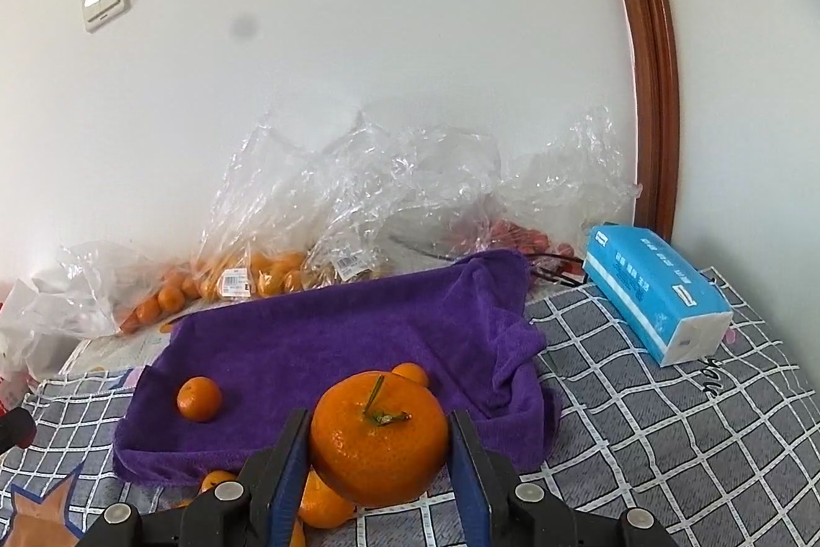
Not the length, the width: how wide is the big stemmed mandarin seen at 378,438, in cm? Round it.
About 4 centimetres.
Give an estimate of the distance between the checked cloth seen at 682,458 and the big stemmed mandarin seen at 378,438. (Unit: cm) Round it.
About 24 centimetres.
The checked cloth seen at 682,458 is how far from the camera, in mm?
About 192 millimetres.
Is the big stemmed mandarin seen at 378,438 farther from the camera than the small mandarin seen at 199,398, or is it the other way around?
The small mandarin.
